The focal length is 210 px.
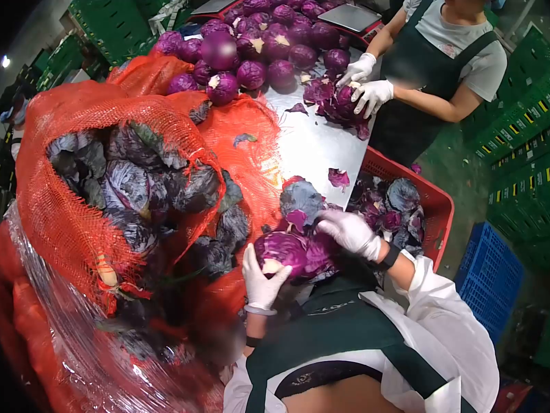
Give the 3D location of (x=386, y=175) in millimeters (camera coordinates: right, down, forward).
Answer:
(558, -156, 953)

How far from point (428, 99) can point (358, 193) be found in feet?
1.761

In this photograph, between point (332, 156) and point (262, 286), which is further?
point (332, 156)

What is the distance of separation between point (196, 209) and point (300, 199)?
0.927ft

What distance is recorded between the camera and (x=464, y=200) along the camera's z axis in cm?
124.3

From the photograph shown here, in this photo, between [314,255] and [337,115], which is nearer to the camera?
[314,255]

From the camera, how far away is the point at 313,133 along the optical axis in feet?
2.076

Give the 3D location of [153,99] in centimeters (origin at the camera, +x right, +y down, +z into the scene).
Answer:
(-22.7, -19.1, 30.2)

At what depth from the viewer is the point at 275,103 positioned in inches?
26.40

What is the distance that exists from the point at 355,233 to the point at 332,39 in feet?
2.441

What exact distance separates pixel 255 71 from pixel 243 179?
0.378m

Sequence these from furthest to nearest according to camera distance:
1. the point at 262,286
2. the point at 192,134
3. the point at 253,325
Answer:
the point at 262,286 > the point at 253,325 > the point at 192,134

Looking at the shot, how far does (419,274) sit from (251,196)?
465 millimetres

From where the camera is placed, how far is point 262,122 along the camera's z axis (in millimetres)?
652

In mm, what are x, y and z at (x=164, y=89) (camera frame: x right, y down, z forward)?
(-443, -451, 656)

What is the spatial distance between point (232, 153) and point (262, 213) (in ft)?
0.709

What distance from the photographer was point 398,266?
338 millimetres

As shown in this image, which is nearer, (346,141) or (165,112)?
(165,112)

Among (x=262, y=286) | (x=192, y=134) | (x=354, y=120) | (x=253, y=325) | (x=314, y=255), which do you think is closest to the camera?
(x=192, y=134)

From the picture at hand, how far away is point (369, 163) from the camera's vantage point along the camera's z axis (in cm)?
97.3

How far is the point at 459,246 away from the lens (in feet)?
3.850

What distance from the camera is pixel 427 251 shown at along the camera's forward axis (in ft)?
2.552

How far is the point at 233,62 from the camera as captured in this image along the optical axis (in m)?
0.587
